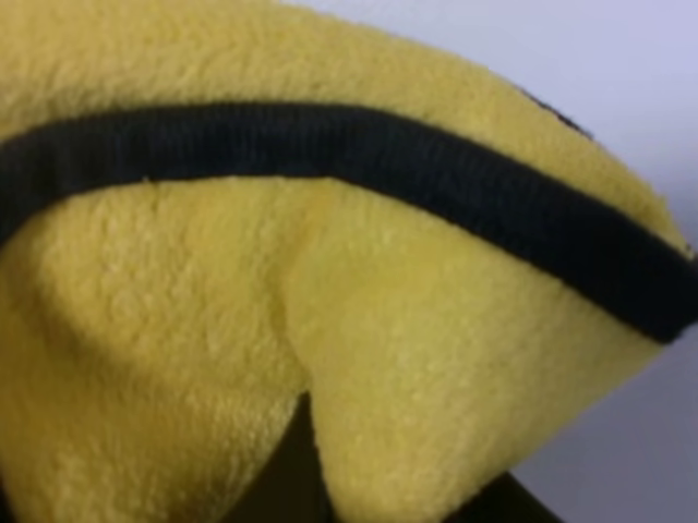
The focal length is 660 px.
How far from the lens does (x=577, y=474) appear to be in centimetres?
12.0

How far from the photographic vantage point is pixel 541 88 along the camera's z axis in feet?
0.316

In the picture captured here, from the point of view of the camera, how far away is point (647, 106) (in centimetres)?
9.7

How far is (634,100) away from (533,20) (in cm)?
1.9

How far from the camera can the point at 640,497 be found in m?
0.122

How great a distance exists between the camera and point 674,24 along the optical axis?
9.3 cm

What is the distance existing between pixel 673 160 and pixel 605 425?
0.047 m

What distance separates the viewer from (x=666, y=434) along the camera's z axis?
11.7 cm

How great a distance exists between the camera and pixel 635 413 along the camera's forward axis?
116mm

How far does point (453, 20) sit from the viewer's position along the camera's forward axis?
0.093 meters

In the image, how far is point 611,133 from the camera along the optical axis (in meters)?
0.098

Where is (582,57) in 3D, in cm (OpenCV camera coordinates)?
(3.3, -2.9, 9.4)

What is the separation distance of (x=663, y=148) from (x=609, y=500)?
65 millimetres

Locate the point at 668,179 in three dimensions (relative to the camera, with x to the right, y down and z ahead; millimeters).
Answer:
(48, -13, 101)

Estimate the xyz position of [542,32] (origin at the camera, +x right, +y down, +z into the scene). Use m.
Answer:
(0.027, -0.032, 0.093)

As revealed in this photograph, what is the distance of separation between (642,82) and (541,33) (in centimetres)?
1.7
